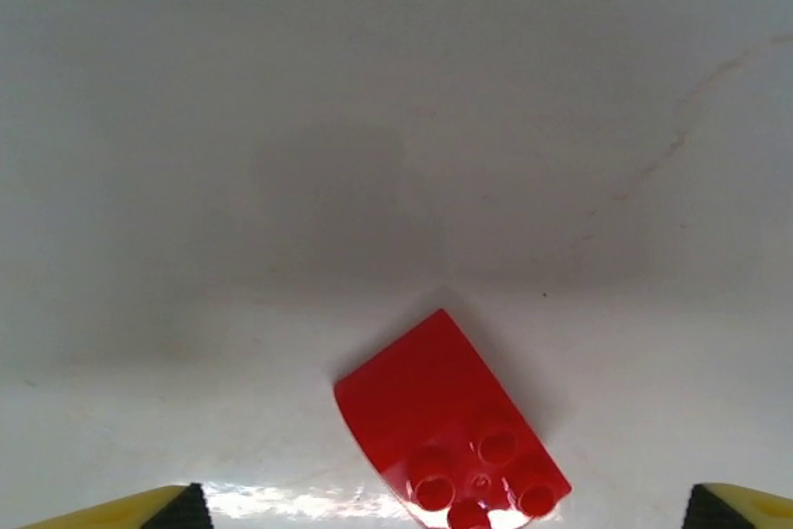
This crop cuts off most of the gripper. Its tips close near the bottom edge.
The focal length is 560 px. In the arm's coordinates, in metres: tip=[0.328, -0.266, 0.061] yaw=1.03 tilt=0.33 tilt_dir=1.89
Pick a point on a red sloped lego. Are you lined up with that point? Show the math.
Red sloped lego: pixel (428, 412)
Going straight down, the gripper lands at: (415, 445)
Gap right in the picture ≈ 0.003 m
Gap up in the picture ≈ 0.007 m
Picture right, in the arm's axes = (cos(yaw), sin(yaw)) = (cos(1.03), sin(1.03)) = (0.515, 0.857)
Picture up, in the arm's axes = (-sin(yaw), cos(yaw)) = (-0.857, 0.515)
Move = gap right × picture right + gap up × picture up = 0.003 × (0.515, 0.857) + 0.007 × (-0.857, 0.515) = (-0.004, 0.006) m
New position = tip + move = (0.328, -0.266) + (-0.004, 0.006) = (0.324, -0.260) m
Length of the move = √((-0.004)² + 0.006²) = 0.007 m
Lined up (within 0.02 m)? 0.007 < 0.02, so yes
